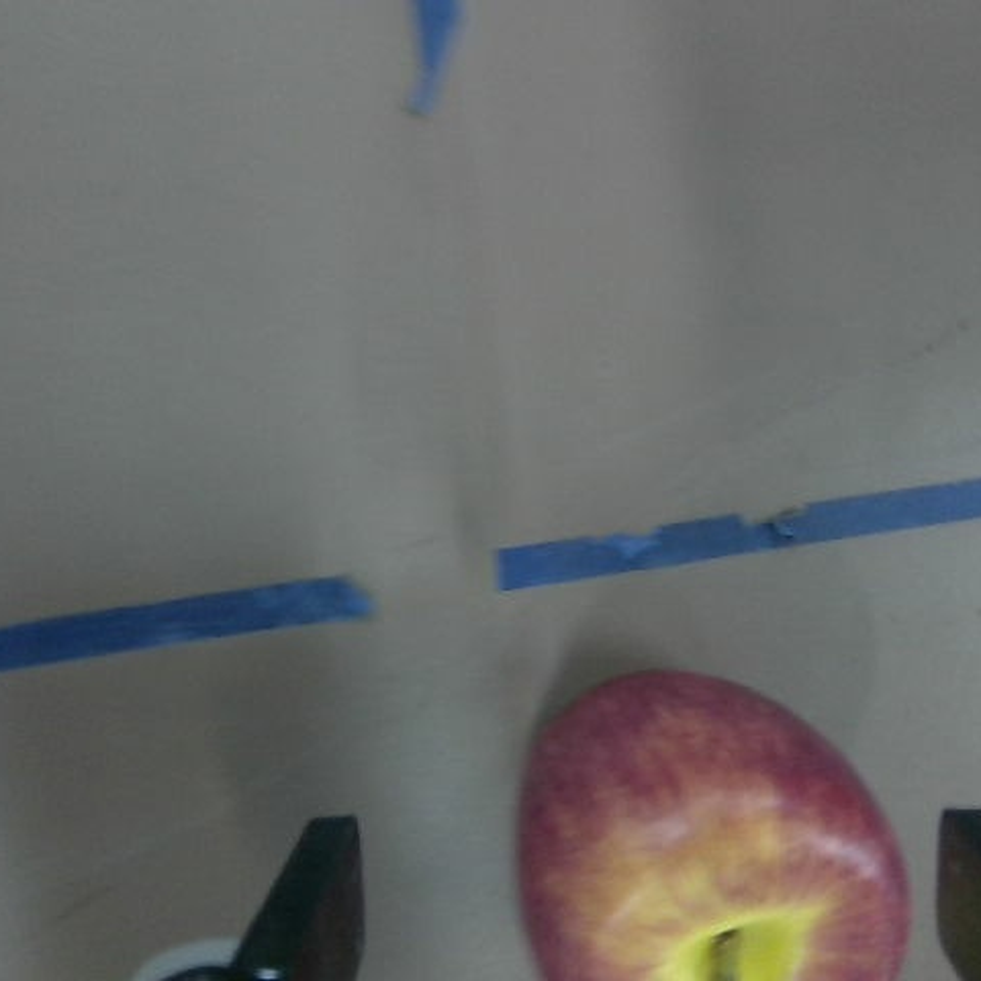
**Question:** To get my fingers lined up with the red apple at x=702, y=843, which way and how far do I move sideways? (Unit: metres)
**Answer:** 0.011 metres to the right

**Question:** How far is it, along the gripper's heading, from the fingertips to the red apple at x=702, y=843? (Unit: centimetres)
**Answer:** roughly 0.7 centimetres

